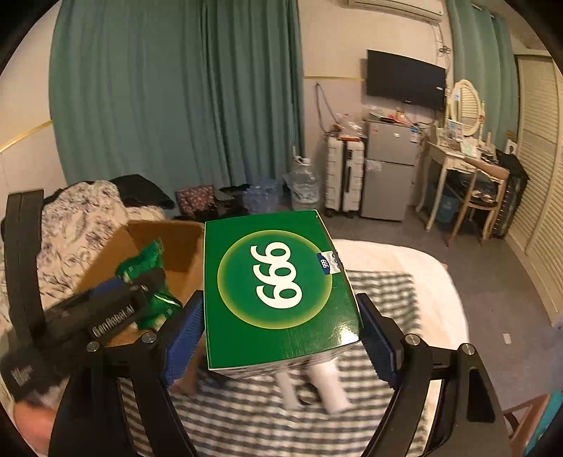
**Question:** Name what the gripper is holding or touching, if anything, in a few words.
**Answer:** A green and white box

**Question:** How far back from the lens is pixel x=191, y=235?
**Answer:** 0.38 m.

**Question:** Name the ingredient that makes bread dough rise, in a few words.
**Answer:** Yeast

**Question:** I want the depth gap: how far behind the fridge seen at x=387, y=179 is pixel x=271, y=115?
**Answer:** 0.33 m.

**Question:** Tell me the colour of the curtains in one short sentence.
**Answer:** The curtains are a greyish teal green.

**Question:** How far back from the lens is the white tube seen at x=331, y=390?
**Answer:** 0.24 m.

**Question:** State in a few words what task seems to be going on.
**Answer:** Packing or unpacking a cardboard box

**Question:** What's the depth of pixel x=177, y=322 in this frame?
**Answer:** 0.08 m.

